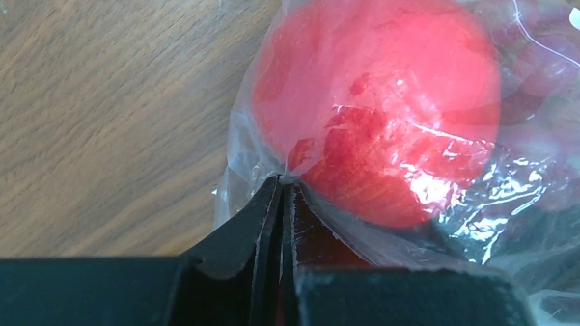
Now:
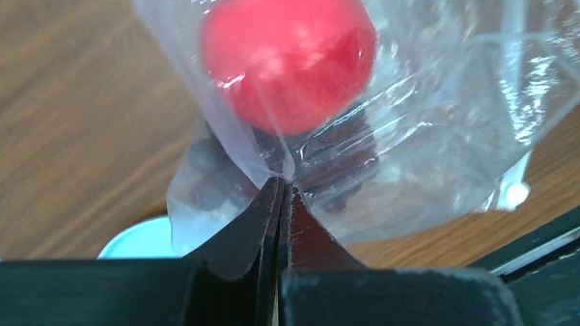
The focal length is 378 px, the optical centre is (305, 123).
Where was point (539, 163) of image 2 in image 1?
out of view
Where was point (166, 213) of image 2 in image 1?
hidden
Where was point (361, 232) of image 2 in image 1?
hidden
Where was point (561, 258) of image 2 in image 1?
out of view
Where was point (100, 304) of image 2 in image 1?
on the gripper
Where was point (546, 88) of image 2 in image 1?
out of view
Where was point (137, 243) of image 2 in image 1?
hidden
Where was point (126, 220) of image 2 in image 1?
hidden
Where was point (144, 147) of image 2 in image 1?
[132, 180]
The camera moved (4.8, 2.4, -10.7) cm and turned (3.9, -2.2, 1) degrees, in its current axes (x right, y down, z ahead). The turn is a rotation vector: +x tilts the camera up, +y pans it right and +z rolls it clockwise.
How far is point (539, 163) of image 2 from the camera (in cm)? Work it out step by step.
Same point in image 1: out of view, so can't triangulate
Depth by eye: about 28.6 cm
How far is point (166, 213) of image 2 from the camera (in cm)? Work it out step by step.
Same point in image 1: hidden, so can't triangulate
Depth by eye: about 31.5 cm
